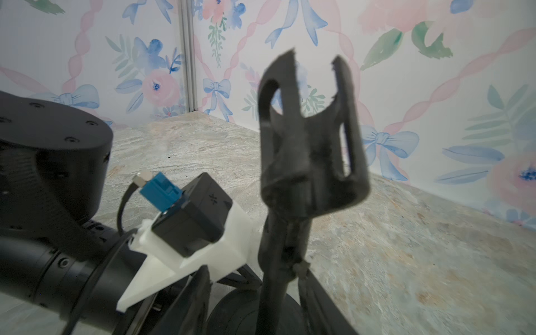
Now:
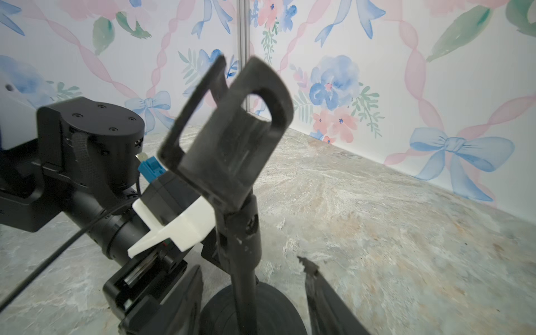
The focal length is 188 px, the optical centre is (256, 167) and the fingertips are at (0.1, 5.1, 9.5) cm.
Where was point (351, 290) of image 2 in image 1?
[339, 278]
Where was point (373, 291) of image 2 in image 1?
[356, 274]
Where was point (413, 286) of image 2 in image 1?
[380, 261]
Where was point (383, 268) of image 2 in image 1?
[357, 251]
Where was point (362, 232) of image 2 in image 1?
[333, 222]
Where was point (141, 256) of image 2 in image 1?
[137, 305]
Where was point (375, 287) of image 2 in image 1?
[356, 270]
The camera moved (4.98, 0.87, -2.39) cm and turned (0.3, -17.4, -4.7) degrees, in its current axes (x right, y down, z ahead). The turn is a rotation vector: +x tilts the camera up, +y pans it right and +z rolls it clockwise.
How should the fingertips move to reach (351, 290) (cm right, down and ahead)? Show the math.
Same point in image 1: (339, 278)
Lens distortion: small
With the camera's turn undone = (339, 278) rotated by (-0.3, 17.4, 4.7) degrees = (408, 313)
Parallax in x = 408 − 351 = 57 px
Pixels from centre = 408 − 256 = 152 px
Depth = (focal length × move right − pixels from centre × move ahead) / parallax = (188 × 4.98 − 152 × (-2.39)) / 57 = (936.24 − (-363.28)) / 57 = 1299.52 / 57 = 22.8 cm
Right of the camera ≈ 11.6 cm
Down from the camera ≈ 13.9 cm
From the fingertips = (right, down, depth) − fingertips = (11.6, 13.9, 22.8) − (0.1, 5.1, 9.5) = (11.5, 8.8, 13.3) cm
Is that point where the fingertips would close? no
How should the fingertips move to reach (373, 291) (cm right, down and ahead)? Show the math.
Same point in image 1: (356, 274)
Lens distortion: small
With the camera's turn undone = (356, 274) rotated by (-0.3, 17.4, 4.7) degrees = (434, 315)
Parallax in x = 434 − 373 = 61 px
Pixels from centre = 434 − 256 = 178 px
Depth = (focal length × move right − pixels from centre × move ahead) / parallax = (188 × 4.98 − 178 × (-2.39)) / 61 = (936.24 − (-425.42)) / 61 = 1361.66 / 61 = 22.3 cm
Right of the camera ≈ 14.1 cm
Down from the camera ≈ 13.8 cm
From the fingertips = (right, down, depth) − fingertips = (14.1, 13.8, 22.3) − (0.1, 5.1, 9.5) = (14.0, 8.7, 12.8) cm
Is that point where the fingertips would close? no
